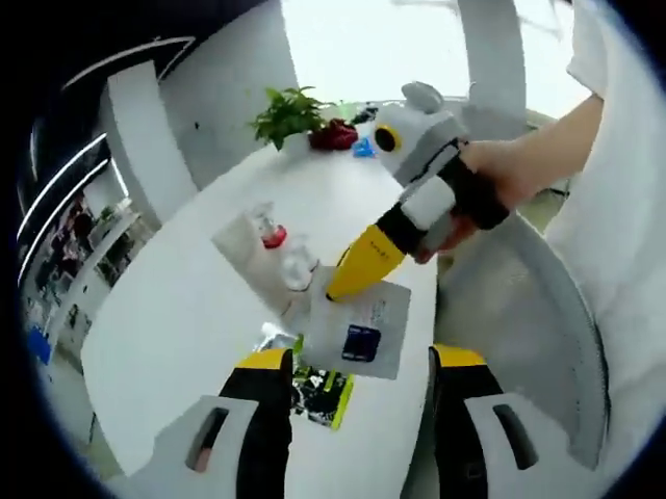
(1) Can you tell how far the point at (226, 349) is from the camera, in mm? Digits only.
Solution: 293
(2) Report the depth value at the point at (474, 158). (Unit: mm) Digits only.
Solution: 142
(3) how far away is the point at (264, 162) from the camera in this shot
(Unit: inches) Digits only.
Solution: 41
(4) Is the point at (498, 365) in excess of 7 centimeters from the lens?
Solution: yes
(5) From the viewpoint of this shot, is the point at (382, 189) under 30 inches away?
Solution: yes
